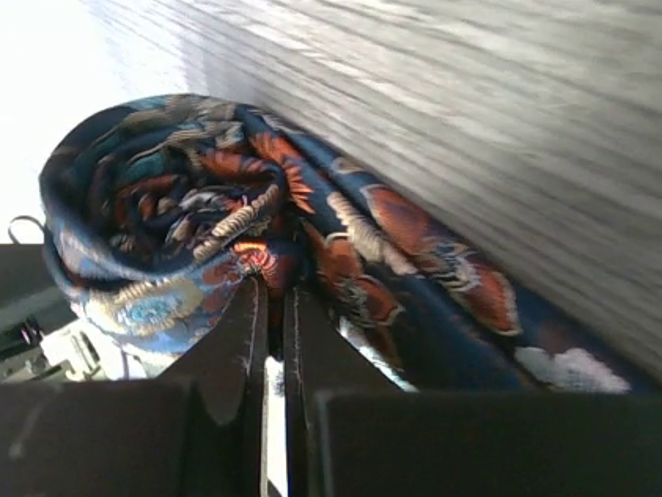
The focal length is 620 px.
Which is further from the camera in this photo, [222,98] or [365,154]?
[222,98]

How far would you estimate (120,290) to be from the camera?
14.1 centimetres

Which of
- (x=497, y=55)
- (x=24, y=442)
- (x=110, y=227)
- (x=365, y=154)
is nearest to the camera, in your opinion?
(x=24, y=442)

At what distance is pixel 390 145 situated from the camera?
0.114 m

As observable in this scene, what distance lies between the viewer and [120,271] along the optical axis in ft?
0.448

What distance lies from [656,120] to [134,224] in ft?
0.368

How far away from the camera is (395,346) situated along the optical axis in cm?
12.0

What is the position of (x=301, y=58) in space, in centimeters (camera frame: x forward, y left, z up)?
(12.3, 0.6, 3.9)

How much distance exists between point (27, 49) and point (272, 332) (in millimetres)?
315

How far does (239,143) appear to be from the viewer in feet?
0.481

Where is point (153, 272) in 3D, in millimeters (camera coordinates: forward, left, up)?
(135, 39, -5)

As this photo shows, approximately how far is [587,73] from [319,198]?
6.4 centimetres

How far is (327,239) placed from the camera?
0.130 m

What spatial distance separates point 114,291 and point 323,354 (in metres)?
0.068

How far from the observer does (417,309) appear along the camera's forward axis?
11.4cm

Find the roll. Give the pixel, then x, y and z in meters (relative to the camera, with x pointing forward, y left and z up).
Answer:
(173,209), at (0.144, 0.037, 0.009)

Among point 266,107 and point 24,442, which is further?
point 266,107

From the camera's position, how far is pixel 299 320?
11.2 cm
